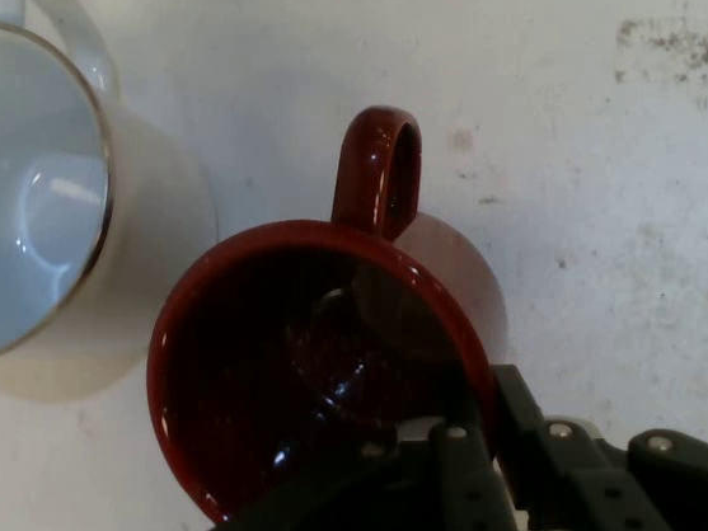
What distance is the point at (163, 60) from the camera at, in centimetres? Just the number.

33.0

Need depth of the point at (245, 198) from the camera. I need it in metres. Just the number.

0.316

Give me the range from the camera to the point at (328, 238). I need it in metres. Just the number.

0.169

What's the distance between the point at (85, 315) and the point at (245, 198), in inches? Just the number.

3.8

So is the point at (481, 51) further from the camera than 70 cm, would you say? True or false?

False.

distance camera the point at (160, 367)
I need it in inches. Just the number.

7.6

